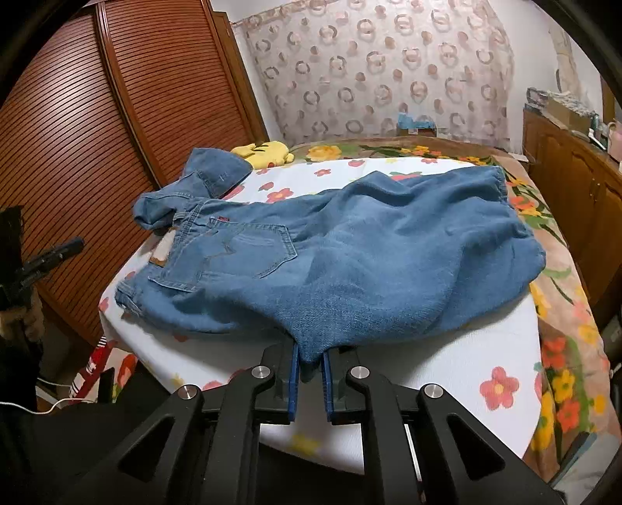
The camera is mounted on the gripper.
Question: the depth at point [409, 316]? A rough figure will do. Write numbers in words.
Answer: Ten centimetres.

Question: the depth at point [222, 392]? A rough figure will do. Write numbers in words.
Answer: Seven centimetres.

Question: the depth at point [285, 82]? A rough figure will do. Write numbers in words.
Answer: One hundred eighty-six centimetres.

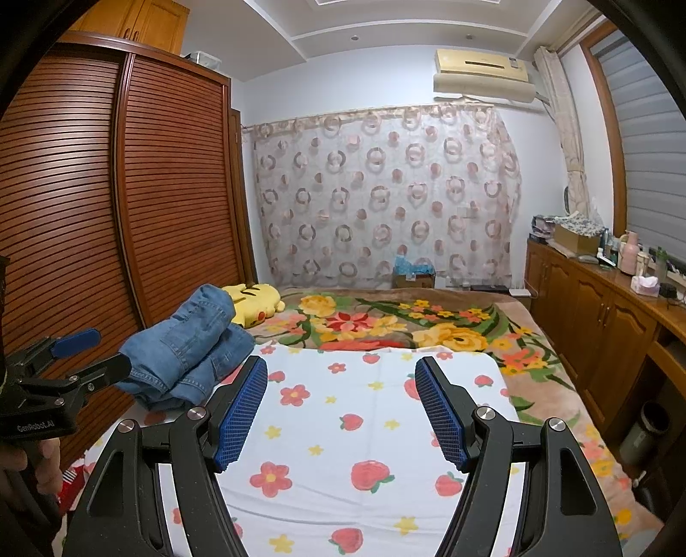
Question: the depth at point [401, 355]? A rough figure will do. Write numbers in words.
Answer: Fifty-six centimetres.

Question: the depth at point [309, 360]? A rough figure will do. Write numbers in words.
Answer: Fifty-eight centimetres.

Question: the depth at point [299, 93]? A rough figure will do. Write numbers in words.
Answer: One hundred eighty-nine centimetres.

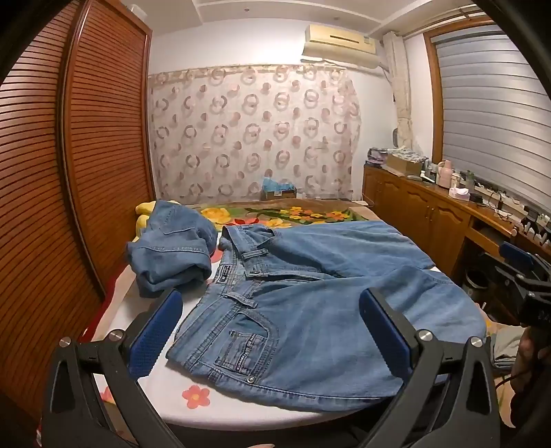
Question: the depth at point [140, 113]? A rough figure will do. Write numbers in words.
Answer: Ninety-eight centimetres.

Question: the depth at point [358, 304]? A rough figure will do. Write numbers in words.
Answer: Twenty-eight centimetres.

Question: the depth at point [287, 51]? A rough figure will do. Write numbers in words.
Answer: One hundred sixty-eight centimetres.

